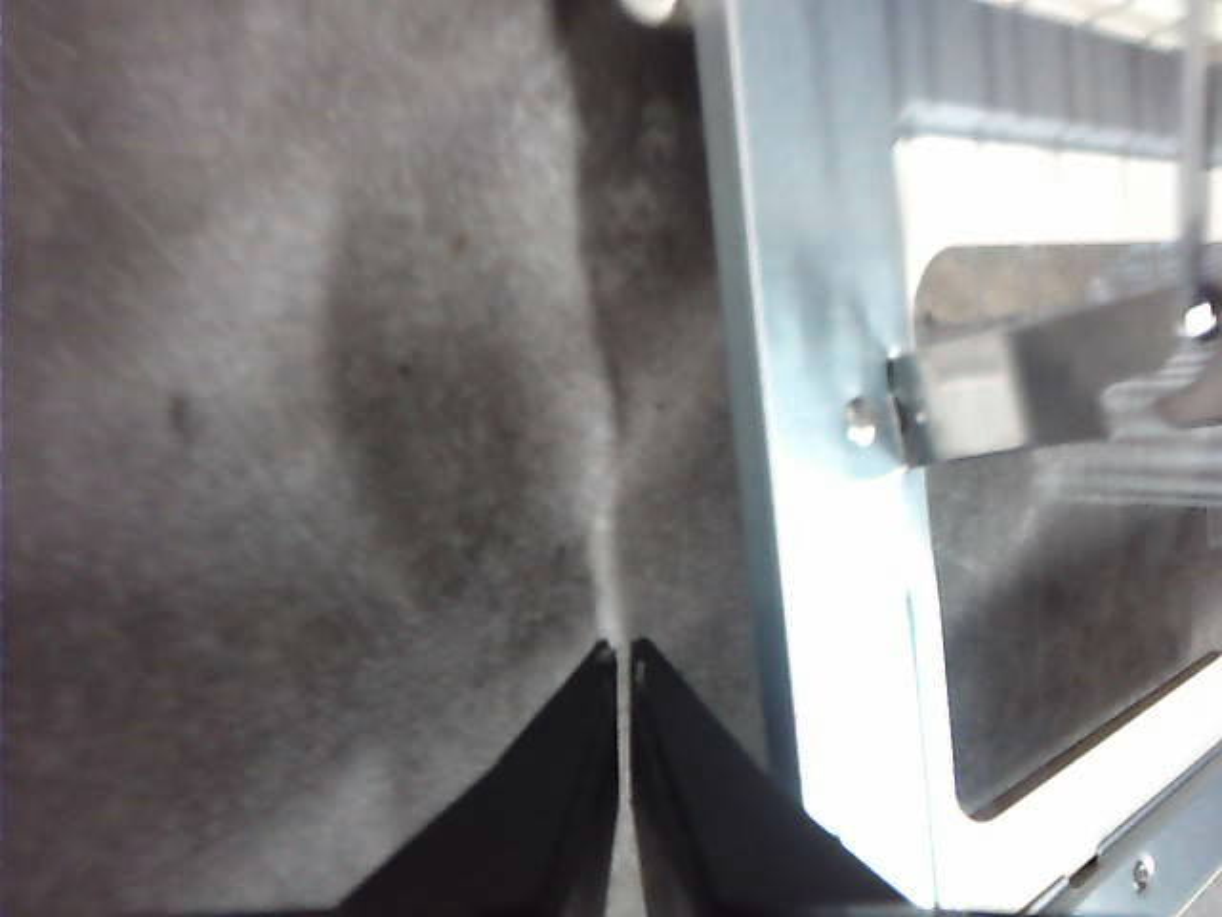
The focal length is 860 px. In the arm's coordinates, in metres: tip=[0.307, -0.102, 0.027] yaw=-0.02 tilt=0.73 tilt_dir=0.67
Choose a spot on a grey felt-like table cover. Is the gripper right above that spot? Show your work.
Grey felt-like table cover: at (289, 421)
Where the gripper would land: (624, 634)
Gap right in the picture ≈ -0.049 m
Gap up in the picture ≈ 0.030 m
Picture right, in the arm's axes = (cos(yaw), sin(yaw)) = (cos(-0.02), sin(-0.02)) = (1.000, -0.020)
Picture up, in the arm's axes = (-sin(yaw), cos(yaw)) = (0.020, 1.000)
Move = gap right · picture right + gap up · picture up = -0.049 · (1.000, -0.020) + 0.030 · (0.020, 1.000) = (-0.048, 0.031) m
New position = tip + move = (0.307, -0.102) + (-0.048, 0.031) = (0.259, -0.071) m
Length of the move = √((-0.048)² + 0.031²) = 0.057 m
Lined up (within 0.02 m)? 0.057 ≥ 0.02, so no
